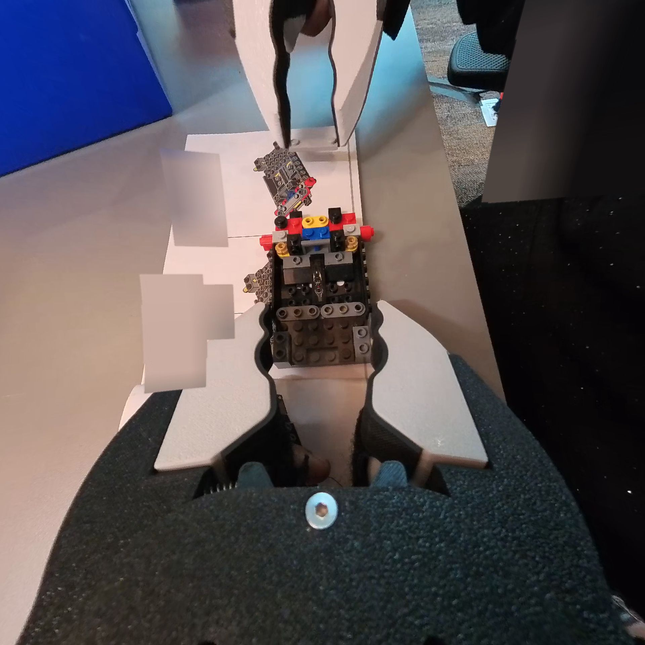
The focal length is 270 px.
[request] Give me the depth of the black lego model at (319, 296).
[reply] 5.9 in
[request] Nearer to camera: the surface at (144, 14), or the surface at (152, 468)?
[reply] The surface at (152, 468)
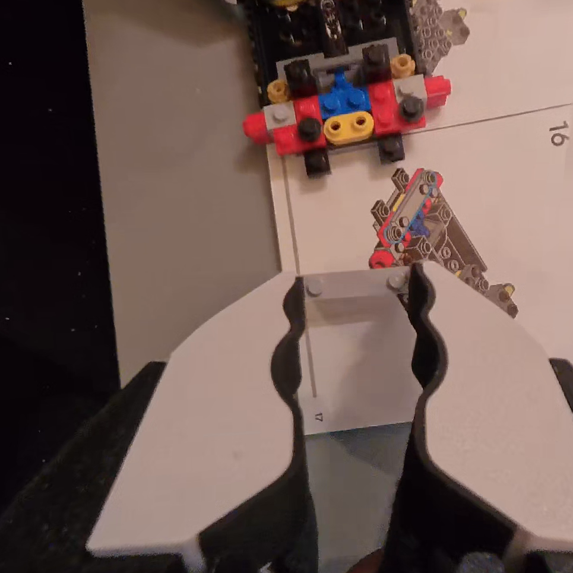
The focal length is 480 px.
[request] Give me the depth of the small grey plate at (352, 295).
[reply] 5.8 in
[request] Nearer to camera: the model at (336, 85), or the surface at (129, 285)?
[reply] The model at (336, 85)
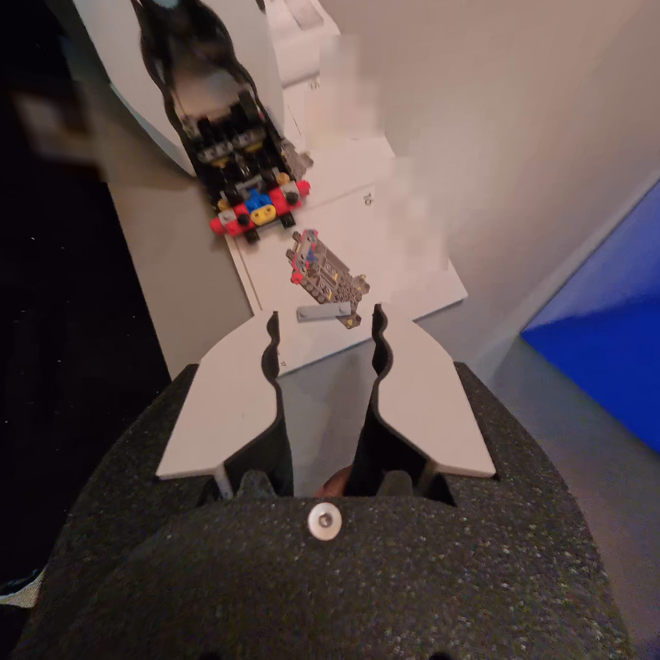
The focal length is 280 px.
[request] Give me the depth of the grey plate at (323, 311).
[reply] 6.8 in
